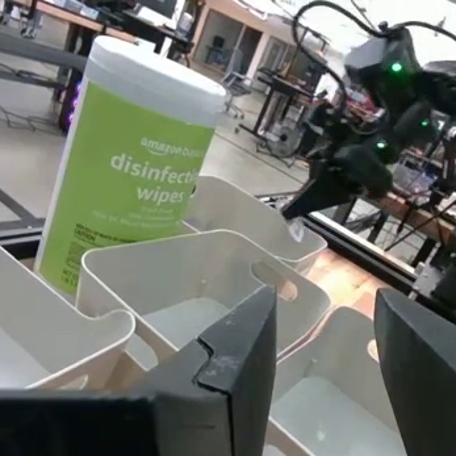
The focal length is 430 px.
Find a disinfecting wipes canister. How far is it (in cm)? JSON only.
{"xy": [149, 103], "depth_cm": 29.6}
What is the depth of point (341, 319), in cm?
39.7
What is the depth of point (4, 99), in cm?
337.7
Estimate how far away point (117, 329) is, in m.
0.252
